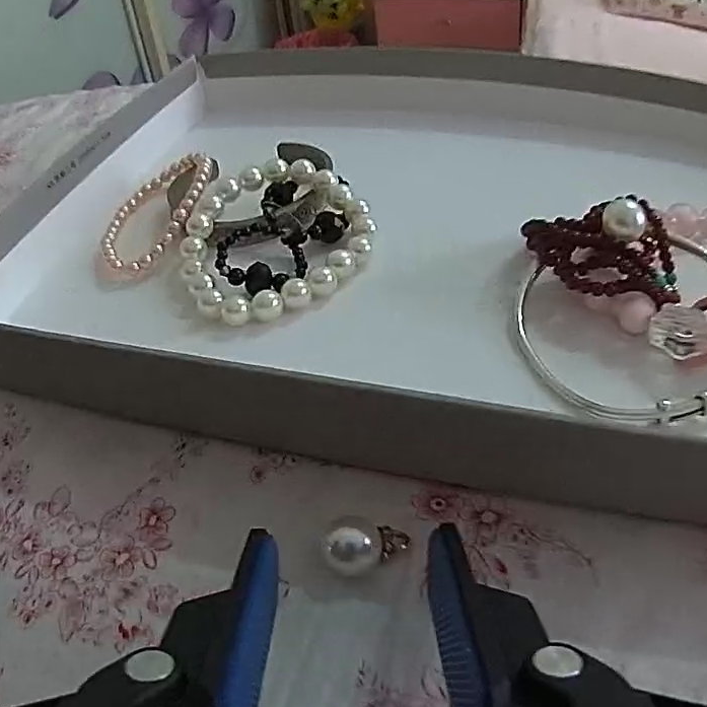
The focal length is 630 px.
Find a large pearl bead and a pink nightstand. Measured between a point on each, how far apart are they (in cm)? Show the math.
Large pearl bead: pixel (352, 546), depth ≈ 13.2 cm
Pink nightstand: pixel (453, 15), depth ≈ 156.5 cm
Difference across the image ≈ 114.6 cm
Depth difference = 156.5 − 13.2 = 143.3 cm
Total distance = √(difference across the image² + depth difference²) = √(114.6² + 143.3²) = 183.5 cm
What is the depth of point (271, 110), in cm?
29.4
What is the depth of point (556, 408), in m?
0.157
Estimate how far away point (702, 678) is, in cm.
10.7
